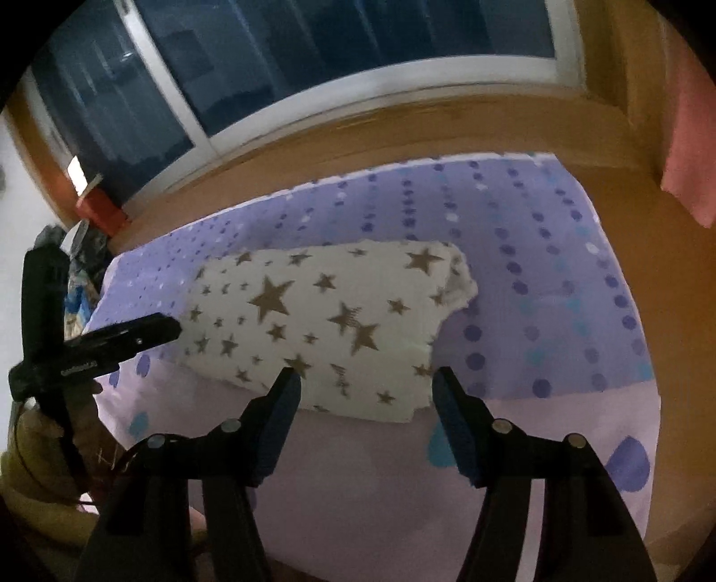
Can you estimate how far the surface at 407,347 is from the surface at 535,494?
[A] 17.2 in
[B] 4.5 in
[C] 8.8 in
B
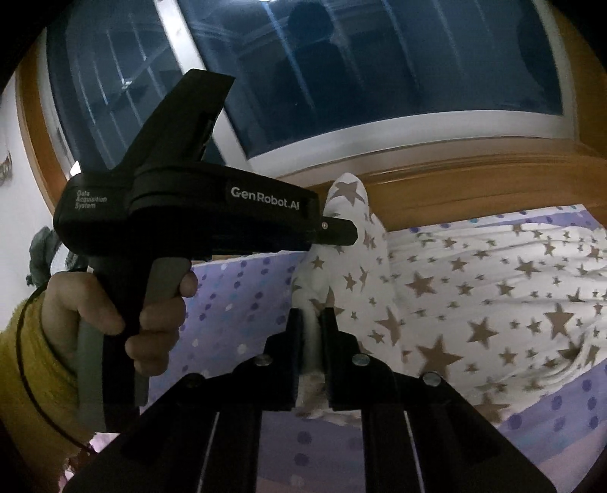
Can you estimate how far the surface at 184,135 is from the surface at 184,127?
0.2 in
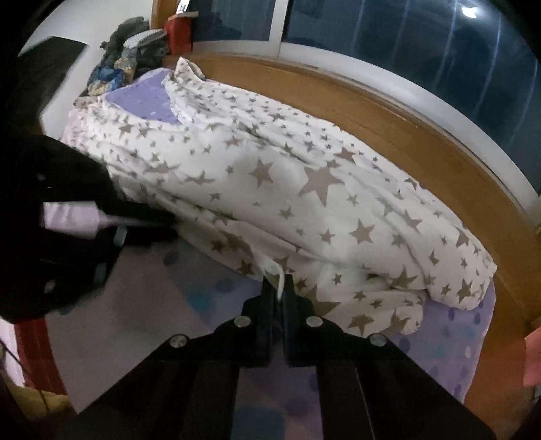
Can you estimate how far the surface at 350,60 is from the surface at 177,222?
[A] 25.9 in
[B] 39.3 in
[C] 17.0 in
C
